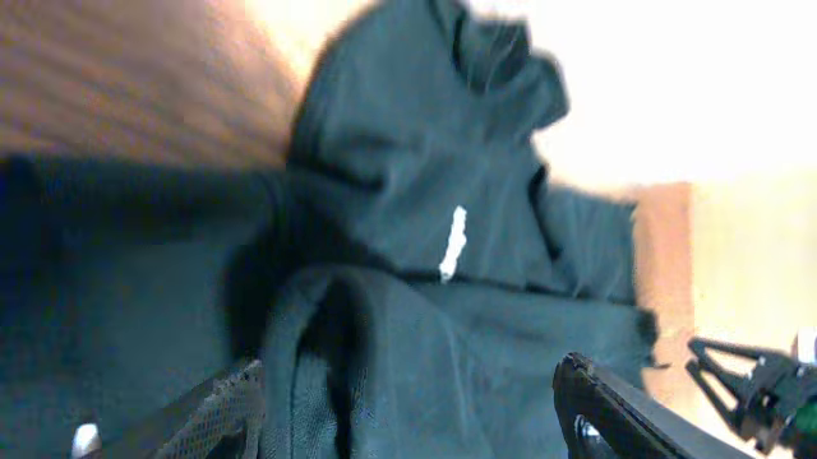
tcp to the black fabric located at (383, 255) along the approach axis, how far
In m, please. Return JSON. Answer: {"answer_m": 0.123}
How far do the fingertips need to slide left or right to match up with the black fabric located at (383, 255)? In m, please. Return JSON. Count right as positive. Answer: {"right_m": -0.014}
